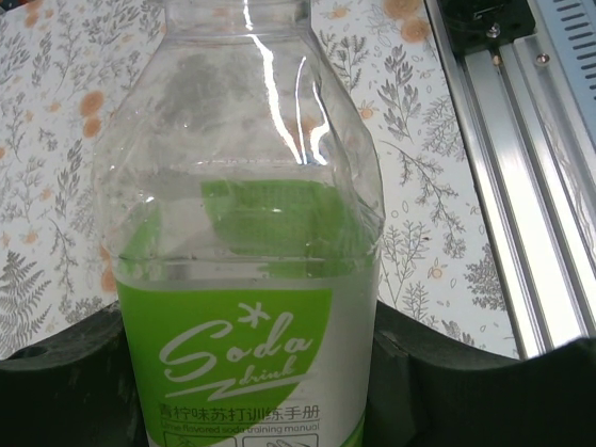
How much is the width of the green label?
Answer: 34 millimeters
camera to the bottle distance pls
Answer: 71 millimeters
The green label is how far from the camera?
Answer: 75 millimeters
